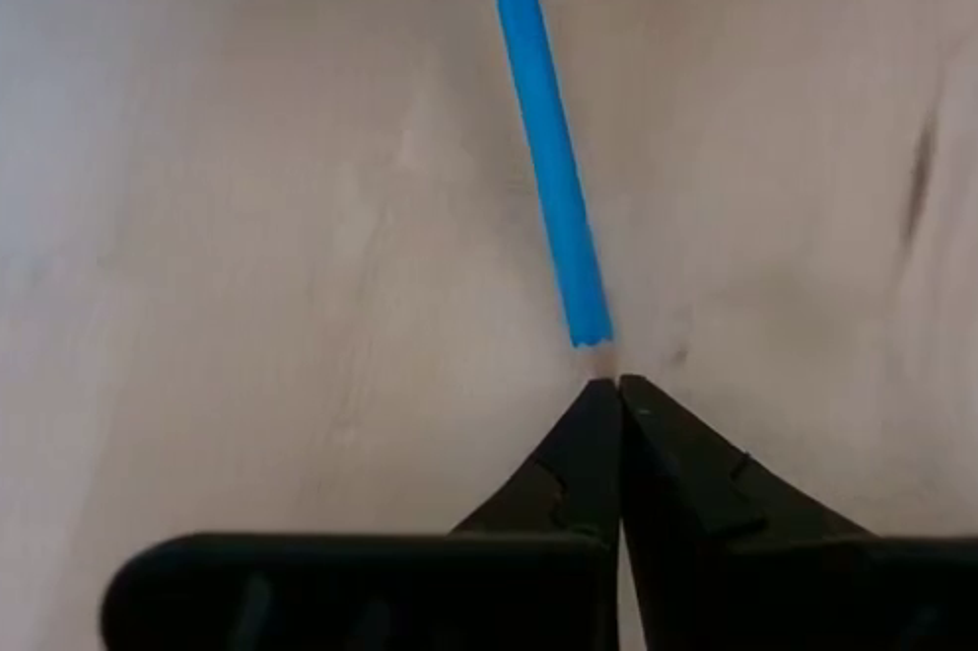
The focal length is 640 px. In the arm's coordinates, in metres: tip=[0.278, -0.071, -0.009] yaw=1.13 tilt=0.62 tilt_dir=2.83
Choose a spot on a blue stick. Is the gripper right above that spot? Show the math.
Blue stick: at (570, 243)
Where the gripper would land: (603, 413)
Error right in the image ≈ -0.005 m
Error up in the image ≈ 0.027 m
Image right, in the arm's axes = (cos(yaw), sin(yaw)) = (cos(1.13), sin(1.13)) = (0.427, 0.904)
Image up, in the arm's axes = (-sin(yaw), cos(yaw)) = (-0.904, 0.427)
Move = error right · image right + error up · image up = -0.005 · (0.427, 0.904) + 0.027 · (-0.904, 0.427) = (-0.027, 0.007) m
Goal = tip + move = (0.278, -0.071) + (-0.027, 0.007) = (0.251, -0.064) m
Length of the move = √((-0.027)² + 0.007²) = 0.028 m
Lined up (within 0.02 m)? 0.028 ≥ 0.02, so no
